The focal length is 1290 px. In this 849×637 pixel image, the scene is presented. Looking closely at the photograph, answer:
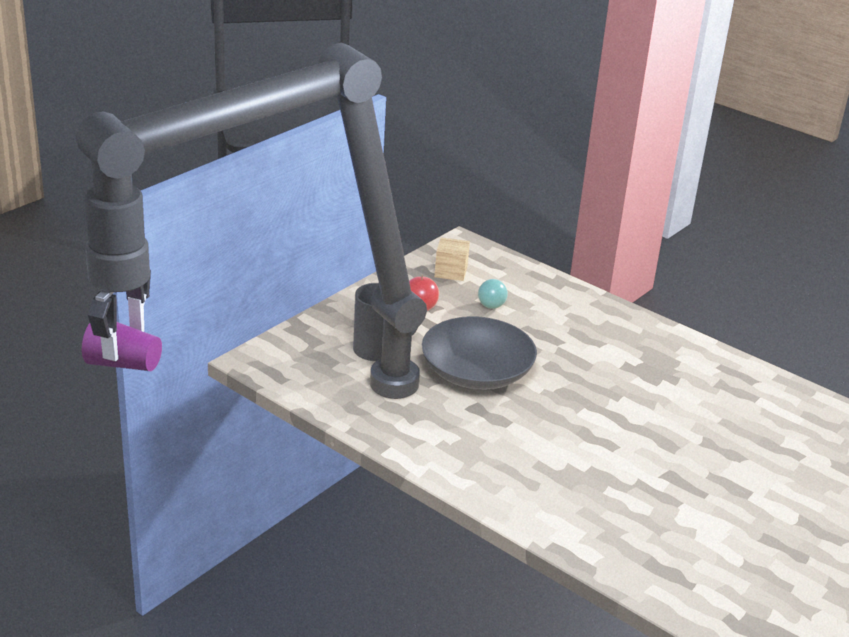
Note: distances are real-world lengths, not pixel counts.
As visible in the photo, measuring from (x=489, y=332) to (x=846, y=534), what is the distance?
694 millimetres

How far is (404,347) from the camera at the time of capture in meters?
2.11

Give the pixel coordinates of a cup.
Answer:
(128, 347)

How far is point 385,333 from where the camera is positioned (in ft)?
6.90

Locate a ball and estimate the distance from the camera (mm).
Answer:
(492, 294), 2367 mm

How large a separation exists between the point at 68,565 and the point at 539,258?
1.85 metres

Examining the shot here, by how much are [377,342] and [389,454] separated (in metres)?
0.26

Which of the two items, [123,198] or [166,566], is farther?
[166,566]

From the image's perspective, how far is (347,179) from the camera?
267.9 cm

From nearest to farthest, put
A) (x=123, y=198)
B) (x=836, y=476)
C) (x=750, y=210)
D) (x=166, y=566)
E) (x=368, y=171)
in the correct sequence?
(x=123, y=198)
(x=368, y=171)
(x=836, y=476)
(x=166, y=566)
(x=750, y=210)

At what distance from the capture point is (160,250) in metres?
2.33

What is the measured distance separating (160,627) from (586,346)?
109.3 cm

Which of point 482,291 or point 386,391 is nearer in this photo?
point 386,391

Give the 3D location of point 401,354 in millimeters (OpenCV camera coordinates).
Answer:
(-38, 60, 2116)

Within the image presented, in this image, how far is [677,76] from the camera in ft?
11.59

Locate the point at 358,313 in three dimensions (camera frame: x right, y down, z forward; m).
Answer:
(-0.113, -0.008, 2.201)

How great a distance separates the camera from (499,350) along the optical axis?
2267mm

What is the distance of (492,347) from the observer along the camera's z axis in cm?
227.4

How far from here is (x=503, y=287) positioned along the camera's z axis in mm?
2377
